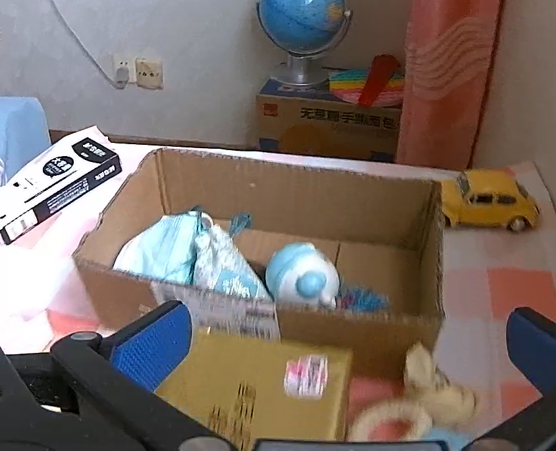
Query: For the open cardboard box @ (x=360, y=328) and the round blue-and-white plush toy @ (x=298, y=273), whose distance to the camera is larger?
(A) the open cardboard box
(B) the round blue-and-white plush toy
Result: (B) the round blue-and-white plush toy
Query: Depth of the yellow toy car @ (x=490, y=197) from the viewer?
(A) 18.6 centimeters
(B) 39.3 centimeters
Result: (B) 39.3 centimeters
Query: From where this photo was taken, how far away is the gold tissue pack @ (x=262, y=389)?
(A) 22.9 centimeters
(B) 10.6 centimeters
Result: (A) 22.9 centimeters
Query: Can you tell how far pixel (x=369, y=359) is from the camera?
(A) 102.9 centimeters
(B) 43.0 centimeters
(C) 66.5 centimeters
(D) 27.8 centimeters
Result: (D) 27.8 centimeters
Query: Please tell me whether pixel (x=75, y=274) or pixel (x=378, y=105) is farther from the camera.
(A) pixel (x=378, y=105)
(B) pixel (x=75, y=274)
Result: (A) pixel (x=378, y=105)
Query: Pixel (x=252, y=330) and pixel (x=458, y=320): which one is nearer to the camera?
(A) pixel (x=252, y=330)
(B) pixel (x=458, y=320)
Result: (A) pixel (x=252, y=330)
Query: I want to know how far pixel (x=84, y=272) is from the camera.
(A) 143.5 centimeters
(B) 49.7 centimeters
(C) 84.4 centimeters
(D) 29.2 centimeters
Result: (D) 29.2 centimeters
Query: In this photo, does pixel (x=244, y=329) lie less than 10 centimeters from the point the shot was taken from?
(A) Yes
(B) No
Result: (B) No
